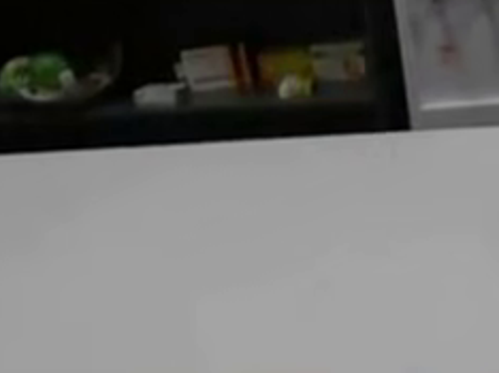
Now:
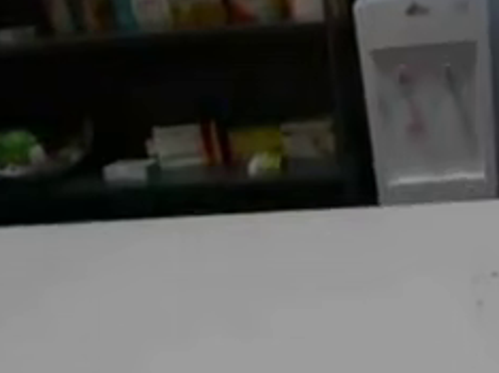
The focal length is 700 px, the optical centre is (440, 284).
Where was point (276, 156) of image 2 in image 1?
[306, 79]
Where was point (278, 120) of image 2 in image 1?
[307, 42]
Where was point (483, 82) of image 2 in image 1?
out of view
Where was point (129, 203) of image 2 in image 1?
[160, 128]
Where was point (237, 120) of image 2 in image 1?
[266, 42]
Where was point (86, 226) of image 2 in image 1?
[110, 153]
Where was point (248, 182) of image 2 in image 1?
[278, 105]
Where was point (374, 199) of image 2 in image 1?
[406, 123]
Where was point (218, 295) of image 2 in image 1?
[240, 224]
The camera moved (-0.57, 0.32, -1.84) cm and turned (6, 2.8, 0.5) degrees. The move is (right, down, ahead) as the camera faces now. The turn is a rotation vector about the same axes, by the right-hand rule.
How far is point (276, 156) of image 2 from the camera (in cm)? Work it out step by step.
Same point in image 1: (306, 79)
Lens distortion: small
Corrected for the turn = (306, 79) rotated by (-6, -2.8, -0.5) degrees = (272, 156)
Shift in x = 272 - 276 = -4 px, too small to triangulate
Depth by eye ~ 189.0 cm
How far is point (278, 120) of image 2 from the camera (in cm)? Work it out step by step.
Same point in image 1: (307, 42)
Lens distortion: small
Corrected for the turn = (307, 42) rotated by (-6, -2.8, -0.5) degrees = (274, 121)
Shift in x = 274 - 278 = -4 px, too small to triangulate
Depth by eye ~ 201.5 cm
